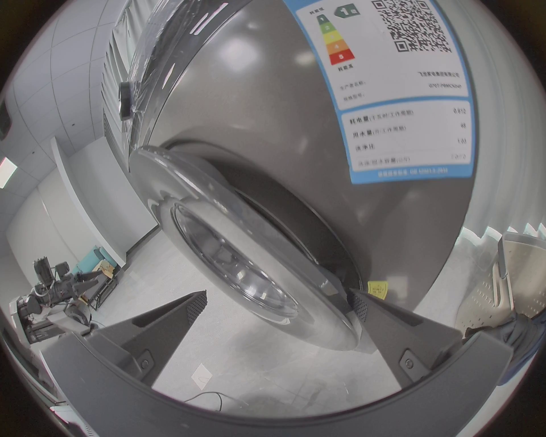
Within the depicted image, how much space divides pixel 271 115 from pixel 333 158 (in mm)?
41

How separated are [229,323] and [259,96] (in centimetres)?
85.8

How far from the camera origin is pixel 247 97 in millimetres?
69

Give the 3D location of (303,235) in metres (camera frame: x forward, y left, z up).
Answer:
(0.131, -0.027, -0.016)

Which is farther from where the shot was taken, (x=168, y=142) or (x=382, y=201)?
(x=168, y=142)

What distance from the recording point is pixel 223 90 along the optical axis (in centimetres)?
7.1

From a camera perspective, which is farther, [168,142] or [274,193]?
[168,142]

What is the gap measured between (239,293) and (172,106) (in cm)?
41.3

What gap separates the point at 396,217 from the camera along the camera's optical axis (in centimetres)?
7.1

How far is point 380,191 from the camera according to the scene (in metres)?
0.068

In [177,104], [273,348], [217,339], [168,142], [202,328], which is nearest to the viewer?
[177,104]

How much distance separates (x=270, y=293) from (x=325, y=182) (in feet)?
1.118

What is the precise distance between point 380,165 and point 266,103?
0.067 m

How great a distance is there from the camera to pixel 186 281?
1.046m

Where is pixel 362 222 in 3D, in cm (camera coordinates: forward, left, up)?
(8.6, -5.7, -0.2)

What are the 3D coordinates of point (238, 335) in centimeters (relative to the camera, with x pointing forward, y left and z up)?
(57.0, 16.2, -54.6)

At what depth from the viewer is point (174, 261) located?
1.412 metres

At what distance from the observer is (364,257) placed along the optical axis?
10.3cm

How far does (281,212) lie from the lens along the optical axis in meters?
0.126

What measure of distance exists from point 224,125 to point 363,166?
0.302ft

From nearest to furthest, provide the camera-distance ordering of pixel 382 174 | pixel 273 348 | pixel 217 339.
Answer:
pixel 382 174, pixel 273 348, pixel 217 339

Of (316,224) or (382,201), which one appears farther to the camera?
(316,224)

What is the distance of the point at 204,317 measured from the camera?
2.330 feet
